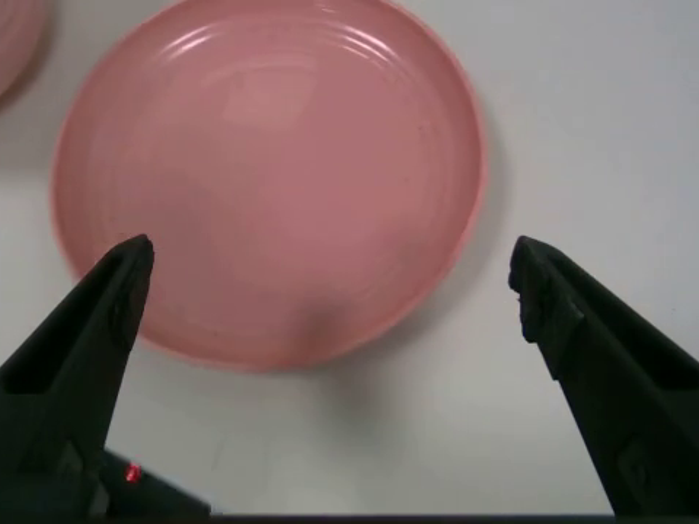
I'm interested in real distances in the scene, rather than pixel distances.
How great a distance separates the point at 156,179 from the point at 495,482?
176mm

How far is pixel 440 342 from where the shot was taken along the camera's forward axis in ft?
0.578

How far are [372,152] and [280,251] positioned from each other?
0.182ft

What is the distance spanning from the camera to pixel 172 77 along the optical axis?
203 millimetres

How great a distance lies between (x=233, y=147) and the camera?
203mm

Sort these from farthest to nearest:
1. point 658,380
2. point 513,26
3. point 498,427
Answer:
point 513,26, point 498,427, point 658,380

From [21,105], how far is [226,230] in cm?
12.3

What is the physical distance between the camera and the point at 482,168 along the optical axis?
6.91 inches

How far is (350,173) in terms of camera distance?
0.645 feet

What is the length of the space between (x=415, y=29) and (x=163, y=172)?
121 mm

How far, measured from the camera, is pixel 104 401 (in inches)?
3.39

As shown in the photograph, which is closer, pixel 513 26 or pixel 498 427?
pixel 498 427

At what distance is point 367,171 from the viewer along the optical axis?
0.640 feet

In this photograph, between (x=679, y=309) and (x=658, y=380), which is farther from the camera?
(x=679, y=309)

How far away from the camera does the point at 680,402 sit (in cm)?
7.7

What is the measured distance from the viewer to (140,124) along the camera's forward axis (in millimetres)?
200

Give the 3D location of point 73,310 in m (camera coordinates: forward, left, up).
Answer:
(0.085, 0.053, -0.009)

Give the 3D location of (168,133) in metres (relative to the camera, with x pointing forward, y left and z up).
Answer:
(0.203, 0.081, 0.058)

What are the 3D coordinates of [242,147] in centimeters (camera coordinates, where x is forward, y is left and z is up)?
(20.3, 4.8, 5.0)

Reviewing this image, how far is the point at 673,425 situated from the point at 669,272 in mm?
129

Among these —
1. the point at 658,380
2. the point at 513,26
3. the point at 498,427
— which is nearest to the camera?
the point at 658,380

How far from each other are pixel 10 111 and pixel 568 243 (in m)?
0.253
